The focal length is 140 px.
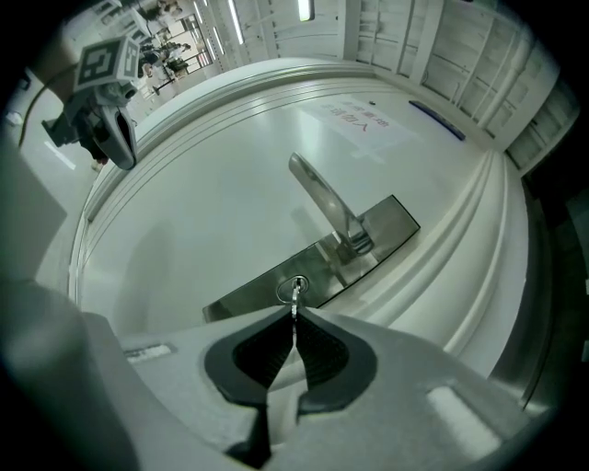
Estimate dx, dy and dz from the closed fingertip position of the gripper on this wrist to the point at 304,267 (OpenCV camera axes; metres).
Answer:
(0.017, -0.015, 0.056)

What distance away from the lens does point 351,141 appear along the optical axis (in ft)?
0.824

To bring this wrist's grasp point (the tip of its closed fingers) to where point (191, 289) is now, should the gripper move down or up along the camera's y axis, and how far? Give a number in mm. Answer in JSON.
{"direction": "down", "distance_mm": 26}

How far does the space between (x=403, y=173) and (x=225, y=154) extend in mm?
374

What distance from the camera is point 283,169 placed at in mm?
232

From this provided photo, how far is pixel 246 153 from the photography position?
262 mm

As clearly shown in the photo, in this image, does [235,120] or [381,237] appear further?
[235,120]

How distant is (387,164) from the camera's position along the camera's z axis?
0.726 ft

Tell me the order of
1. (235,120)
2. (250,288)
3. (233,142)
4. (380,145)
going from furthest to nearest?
(235,120) > (233,142) > (380,145) > (250,288)

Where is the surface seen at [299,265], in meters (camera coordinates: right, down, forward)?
(0.005, 0.036, 0.164)

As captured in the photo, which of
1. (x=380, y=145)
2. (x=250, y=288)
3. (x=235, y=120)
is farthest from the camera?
(x=235, y=120)

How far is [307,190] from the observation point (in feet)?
0.468

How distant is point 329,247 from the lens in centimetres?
16.9

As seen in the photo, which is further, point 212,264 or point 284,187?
point 284,187

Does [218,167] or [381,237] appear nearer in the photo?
[381,237]

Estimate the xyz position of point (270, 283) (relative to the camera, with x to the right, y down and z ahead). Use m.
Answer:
(-0.030, 0.058, 0.159)

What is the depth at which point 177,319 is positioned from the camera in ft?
0.494

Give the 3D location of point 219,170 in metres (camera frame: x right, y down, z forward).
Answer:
(-0.156, -0.133, 0.250)

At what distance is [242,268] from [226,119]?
49.0 cm

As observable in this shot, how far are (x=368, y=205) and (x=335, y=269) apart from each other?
0.112 meters

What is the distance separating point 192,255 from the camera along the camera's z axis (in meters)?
0.187

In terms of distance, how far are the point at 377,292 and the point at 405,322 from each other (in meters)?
0.042

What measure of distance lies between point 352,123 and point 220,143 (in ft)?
1.104

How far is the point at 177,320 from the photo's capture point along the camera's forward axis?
150mm

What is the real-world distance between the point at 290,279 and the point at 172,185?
349 mm

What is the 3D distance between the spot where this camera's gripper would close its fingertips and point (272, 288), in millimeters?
54

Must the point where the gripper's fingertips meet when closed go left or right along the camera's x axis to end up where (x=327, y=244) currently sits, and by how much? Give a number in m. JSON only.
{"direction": "right", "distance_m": 0.047}
